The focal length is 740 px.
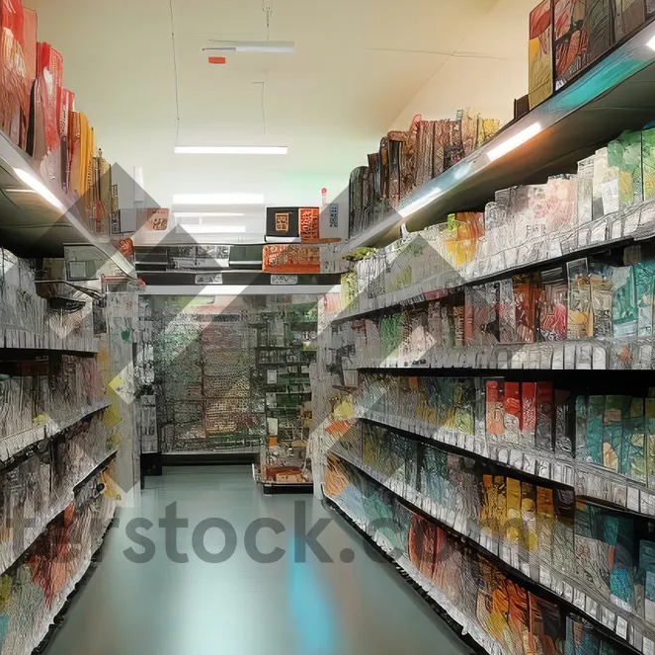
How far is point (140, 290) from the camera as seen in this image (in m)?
9.66

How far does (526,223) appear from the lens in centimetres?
313

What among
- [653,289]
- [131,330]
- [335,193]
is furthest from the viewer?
[335,193]

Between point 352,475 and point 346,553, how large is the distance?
1104 millimetres

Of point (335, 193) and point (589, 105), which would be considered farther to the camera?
point (335, 193)

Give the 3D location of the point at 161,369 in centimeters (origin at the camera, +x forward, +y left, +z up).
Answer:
(1033, 238, -61)

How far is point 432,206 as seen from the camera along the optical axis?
4460 mm

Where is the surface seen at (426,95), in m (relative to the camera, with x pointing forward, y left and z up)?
(7.39, -0.92, 2.24)

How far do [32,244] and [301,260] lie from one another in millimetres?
4317

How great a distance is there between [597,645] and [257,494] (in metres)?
5.74

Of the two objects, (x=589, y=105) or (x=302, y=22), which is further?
(x=302, y=22)

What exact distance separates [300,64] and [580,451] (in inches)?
196

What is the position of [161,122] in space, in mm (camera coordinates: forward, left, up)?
(8195, 1878, 2307)

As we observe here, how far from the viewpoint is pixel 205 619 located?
4.10 metres

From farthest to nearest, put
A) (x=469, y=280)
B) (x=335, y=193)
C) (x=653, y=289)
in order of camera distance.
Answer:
(x=335, y=193) > (x=469, y=280) > (x=653, y=289)

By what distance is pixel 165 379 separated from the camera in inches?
408

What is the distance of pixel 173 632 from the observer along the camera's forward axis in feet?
12.8

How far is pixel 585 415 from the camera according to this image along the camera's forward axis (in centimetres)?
270

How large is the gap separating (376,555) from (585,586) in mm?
3043

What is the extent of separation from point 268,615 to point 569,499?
6.78 feet

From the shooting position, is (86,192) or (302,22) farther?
(302,22)

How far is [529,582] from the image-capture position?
3301 millimetres

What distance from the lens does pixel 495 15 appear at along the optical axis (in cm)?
573
